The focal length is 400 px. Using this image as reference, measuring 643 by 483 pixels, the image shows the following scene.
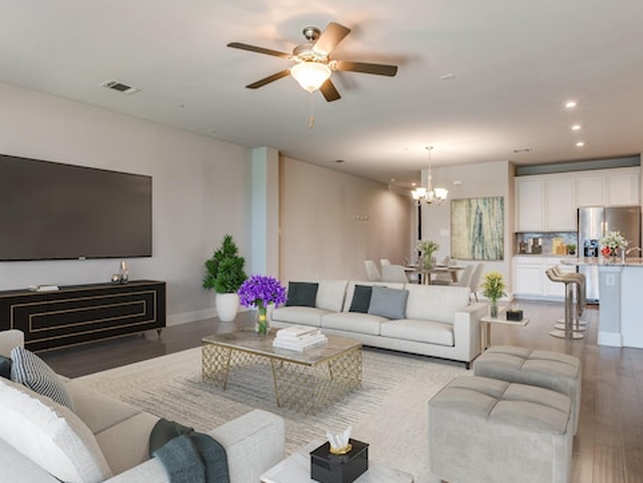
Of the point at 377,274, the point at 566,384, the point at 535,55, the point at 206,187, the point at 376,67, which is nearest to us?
the point at 566,384

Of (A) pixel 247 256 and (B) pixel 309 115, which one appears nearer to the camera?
(B) pixel 309 115

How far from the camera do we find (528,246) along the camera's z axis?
9099 mm

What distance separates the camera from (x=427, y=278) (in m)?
7.17

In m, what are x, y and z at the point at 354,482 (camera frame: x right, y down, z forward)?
(0.12, 0.82, 1.37)

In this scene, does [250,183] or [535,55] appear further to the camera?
[250,183]

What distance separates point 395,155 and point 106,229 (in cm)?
533

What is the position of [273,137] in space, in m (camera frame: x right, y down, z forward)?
(-0.79, -1.73, 6.71)

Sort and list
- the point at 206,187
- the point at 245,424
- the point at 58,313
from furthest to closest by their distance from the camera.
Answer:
the point at 206,187 → the point at 58,313 → the point at 245,424

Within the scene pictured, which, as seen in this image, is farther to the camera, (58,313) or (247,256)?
(247,256)

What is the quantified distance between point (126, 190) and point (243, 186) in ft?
7.28

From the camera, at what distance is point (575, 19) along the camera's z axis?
308 centimetres

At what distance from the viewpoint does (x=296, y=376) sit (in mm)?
3748

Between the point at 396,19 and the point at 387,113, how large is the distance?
2.32 m

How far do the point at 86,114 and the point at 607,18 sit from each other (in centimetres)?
568

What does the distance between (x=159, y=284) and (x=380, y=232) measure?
7.44 metres

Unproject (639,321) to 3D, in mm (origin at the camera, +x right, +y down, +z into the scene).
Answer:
(3888, 976, 4794)

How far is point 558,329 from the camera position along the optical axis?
5.67m

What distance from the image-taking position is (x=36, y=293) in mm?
4410

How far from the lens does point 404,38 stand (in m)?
3.42

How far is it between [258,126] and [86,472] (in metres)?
5.52

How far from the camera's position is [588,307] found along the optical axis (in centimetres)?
777

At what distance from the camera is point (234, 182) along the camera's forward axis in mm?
7253
